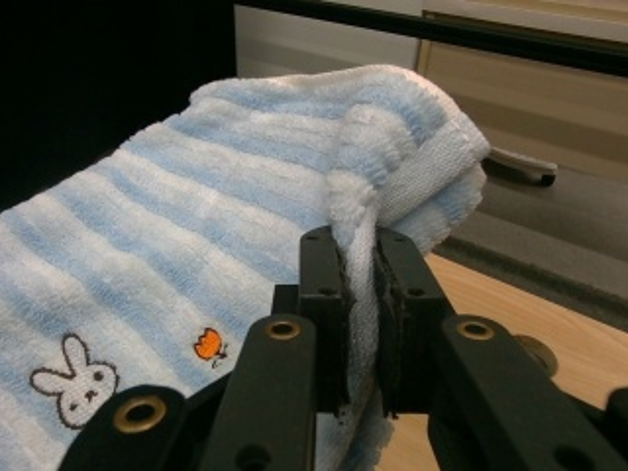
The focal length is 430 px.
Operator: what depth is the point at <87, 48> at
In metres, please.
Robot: 1.165 metres.
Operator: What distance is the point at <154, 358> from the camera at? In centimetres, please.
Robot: 11.7 centimetres.
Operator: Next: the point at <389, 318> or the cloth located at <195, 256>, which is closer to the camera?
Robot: The point at <389, 318>.
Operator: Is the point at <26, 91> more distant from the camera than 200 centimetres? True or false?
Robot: False.
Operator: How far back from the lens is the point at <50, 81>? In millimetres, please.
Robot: 1152 millimetres.
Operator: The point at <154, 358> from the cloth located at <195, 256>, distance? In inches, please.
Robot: 1.5 inches.
